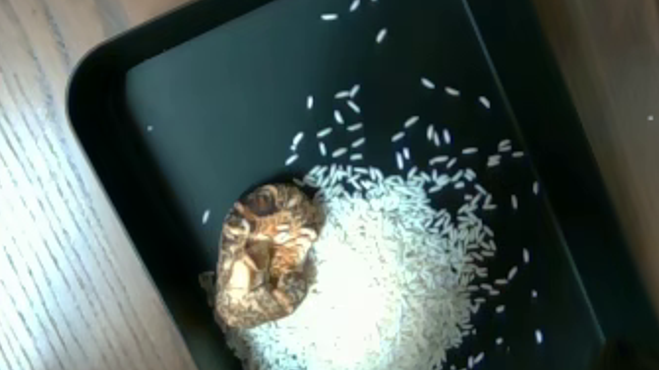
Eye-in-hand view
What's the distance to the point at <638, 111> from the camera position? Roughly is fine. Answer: ~0.32 m
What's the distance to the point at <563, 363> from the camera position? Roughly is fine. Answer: ~0.33 m
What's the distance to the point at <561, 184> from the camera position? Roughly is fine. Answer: ~0.31 m
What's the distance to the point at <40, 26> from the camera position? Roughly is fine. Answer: ~0.27 m
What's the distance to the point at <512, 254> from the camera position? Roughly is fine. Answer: ~0.32 m
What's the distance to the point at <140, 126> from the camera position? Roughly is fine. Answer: ~0.28 m
